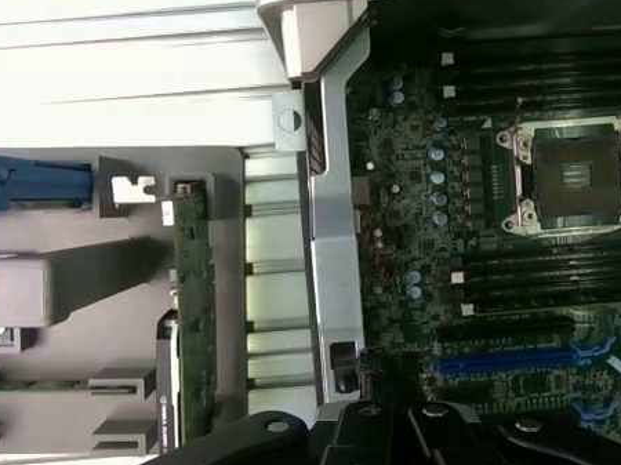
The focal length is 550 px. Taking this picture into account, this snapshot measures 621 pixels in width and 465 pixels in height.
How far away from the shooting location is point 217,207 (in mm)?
370

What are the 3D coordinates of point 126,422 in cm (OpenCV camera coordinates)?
(-12.2, 12.7, 37.9)

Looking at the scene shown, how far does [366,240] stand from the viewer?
0.343m

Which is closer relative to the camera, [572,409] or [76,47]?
[572,409]

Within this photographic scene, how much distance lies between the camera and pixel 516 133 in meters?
0.336

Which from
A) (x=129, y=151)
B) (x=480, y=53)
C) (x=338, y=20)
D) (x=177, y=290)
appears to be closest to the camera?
(x=338, y=20)

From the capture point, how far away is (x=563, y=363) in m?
0.342

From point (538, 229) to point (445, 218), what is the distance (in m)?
0.063

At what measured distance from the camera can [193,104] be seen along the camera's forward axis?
37.3cm

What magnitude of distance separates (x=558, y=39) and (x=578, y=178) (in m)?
0.091

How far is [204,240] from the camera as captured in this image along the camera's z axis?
1.102ft

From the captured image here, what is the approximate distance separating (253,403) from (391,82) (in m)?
0.236

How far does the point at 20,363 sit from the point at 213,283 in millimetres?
149

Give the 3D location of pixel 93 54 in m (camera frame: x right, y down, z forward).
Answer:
(-0.147, -0.122, 0.377)

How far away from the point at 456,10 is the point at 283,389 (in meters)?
0.266

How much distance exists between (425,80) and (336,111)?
0.147 metres

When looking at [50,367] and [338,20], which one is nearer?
[338,20]

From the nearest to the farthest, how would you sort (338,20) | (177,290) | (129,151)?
(338,20)
(177,290)
(129,151)

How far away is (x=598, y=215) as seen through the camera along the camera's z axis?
33.6 centimetres

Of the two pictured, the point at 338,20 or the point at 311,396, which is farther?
the point at 311,396

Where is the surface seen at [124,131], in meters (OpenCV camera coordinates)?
(-0.126, -0.069, 0.379)

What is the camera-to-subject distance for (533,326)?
343 millimetres

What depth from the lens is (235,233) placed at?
371 mm
